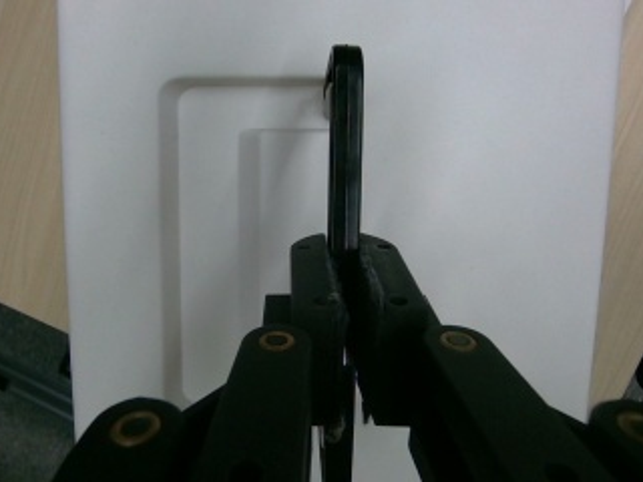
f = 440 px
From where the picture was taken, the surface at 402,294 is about 82 mm away.
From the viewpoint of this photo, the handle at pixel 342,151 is 92 mm away.
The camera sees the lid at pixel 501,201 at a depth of 133 mm.
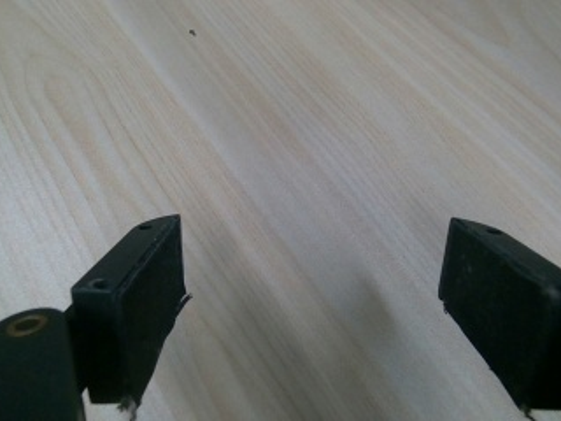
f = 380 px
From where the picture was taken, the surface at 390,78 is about 157 mm away.
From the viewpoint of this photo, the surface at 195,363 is 118 mm away.
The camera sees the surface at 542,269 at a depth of 70 mm.
